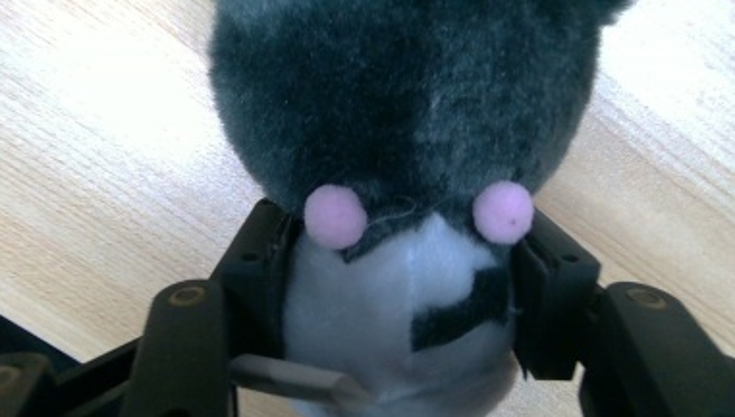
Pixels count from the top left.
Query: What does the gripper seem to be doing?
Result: Grasping a soft toy
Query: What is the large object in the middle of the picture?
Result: A plush toy
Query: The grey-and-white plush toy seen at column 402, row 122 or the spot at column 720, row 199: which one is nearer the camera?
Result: The grey-and-white plush toy seen at column 402, row 122
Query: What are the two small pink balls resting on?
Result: The two small pink balls are on the dark and pale furry object.
